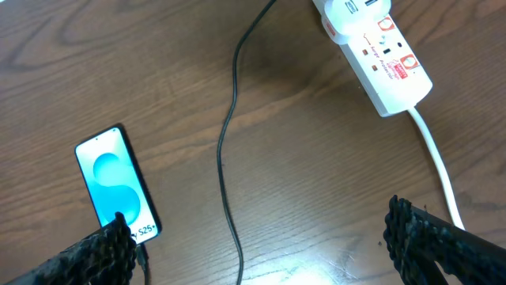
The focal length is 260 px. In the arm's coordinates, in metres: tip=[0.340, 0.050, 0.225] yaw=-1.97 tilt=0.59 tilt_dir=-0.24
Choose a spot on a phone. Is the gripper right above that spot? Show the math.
Phone: at (115, 182)
Where the gripper would land: (270, 196)
Gap right in the picture ~ -0.207 m
Gap up in the picture ~ 0.017 m
Picture right, in the arm's axes = (cos(yaw), sin(yaw)) = (cos(-1.97), sin(-1.97)) = (-0.389, -0.921)
Picture up, in the arm's axes = (-sin(yaw), cos(yaw)) = (0.921, -0.389)
Move = gap right * picture right + gap up * picture up = -0.207 * (-0.389, -0.921) + 0.017 * (0.921, -0.389) = (0.096, 0.184) m
New position = tip + move = (0.340, 0.050) + (0.096, 0.184) = (0.436, 0.234) m
Distance to move = sqrt(0.096**2 + 0.184**2) = 0.208 m
Lined up (within 0.02 m)? 0.208 >= 0.02, so no
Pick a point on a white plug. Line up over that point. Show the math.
White plug: at (359, 24)
Where the gripper would land: (270, 196)
Gap right in the picture ~ 0.100 m
Gap up in the picture ~ 0.189 m
Picture right, in the arm's axes = (cos(yaw), sin(yaw)) = (cos(-1.97), sin(-1.97)) = (-0.389, -0.921)
Picture up, in the arm's axes = (-sin(yaw), cos(yaw)) = (0.921, -0.389)
Move = gap right * picture right + gap up * picture up = 0.100 * (-0.389, -0.921) + 0.189 * (0.921, -0.389) = (0.135, -0.166) m
New position = tip + move = (0.340, 0.050) + (0.135, -0.166) = (0.475, -0.116) m
Distance to move = sqrt(0.135**2 + (-0.166)**2) = 0.214 m
Lined up before moving (within 0.02 m)? 0.214 >= 0.02, so no
